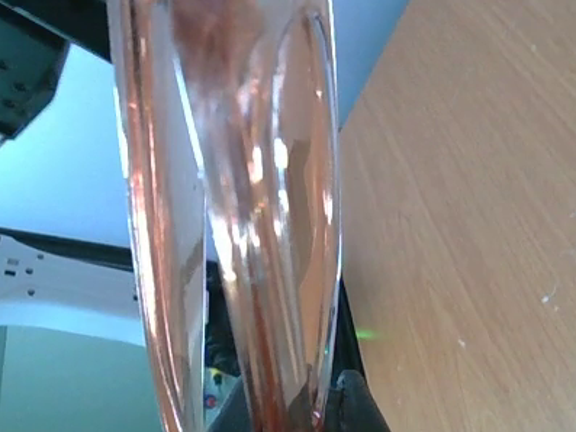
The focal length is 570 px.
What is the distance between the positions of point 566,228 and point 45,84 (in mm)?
299

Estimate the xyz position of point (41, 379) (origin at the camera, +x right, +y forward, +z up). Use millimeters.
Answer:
(-575, 1329, -380)

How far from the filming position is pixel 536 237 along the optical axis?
358mm

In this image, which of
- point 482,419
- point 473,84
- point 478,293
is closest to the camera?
point 482,419

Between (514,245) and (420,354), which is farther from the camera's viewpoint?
(420,354)

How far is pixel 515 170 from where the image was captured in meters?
0.39

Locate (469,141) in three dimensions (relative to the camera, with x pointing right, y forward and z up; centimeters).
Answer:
(14.2, 44.2, 5.9)

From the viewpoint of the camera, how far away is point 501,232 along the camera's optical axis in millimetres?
389

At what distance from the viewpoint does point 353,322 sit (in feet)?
1.89

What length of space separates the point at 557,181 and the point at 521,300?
0.08m

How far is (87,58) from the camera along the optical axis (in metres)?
0.66

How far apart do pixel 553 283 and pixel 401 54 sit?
0.32 meters

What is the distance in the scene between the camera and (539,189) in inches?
14.28

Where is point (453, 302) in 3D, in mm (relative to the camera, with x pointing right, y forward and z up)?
(124, 426, -64)

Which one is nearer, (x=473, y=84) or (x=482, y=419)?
(x=482, y=419)

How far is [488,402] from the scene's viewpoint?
0.37 metres

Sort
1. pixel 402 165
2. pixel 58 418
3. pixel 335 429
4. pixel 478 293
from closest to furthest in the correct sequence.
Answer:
1. pixel 335 429
2. pixel 478 293
3. pixel 402 165
4. pixel 58 418

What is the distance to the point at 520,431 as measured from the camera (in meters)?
0.34

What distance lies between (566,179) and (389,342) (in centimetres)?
22.1

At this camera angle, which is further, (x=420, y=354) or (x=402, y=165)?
(x=402, y=165)

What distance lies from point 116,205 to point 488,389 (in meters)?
0.61

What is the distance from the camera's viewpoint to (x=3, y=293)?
0.45 meters

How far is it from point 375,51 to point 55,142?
0.43 meters
